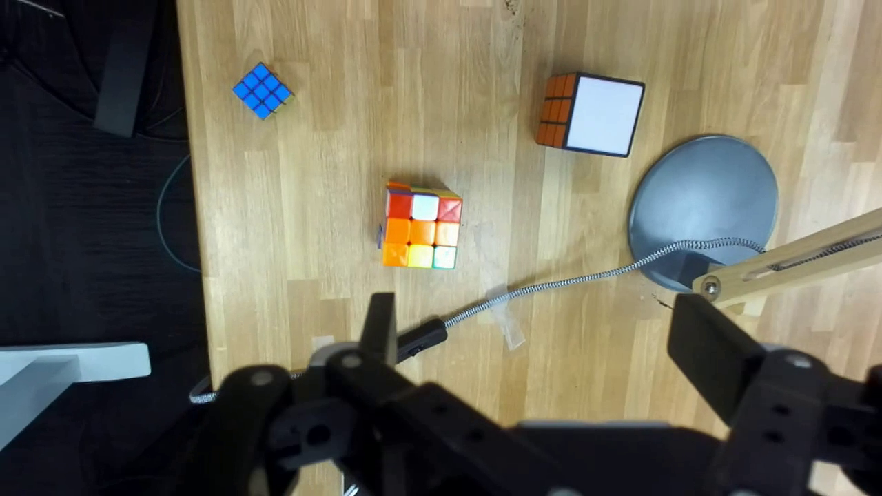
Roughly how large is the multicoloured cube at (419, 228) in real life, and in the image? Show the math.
True size ≈ 5.9 cm
Endpoints: (415, 267), (425, 188)
Apparent size = √((425 − 415)² + (267 − 188)²) = 80 px
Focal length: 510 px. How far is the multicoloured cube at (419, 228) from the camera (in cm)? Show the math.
Depth = focal length × true size ÷ apparent size = 510 × 5.9 ÷ 80 = 37.6 cm
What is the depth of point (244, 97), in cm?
35.6
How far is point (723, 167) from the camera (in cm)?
46.2
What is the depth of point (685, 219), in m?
0.471
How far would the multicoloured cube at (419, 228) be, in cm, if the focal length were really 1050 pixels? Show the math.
Depth = focal length × true size ÷ apparent size = 1050 × 5.9 ÷ 80 = 77.4 cm
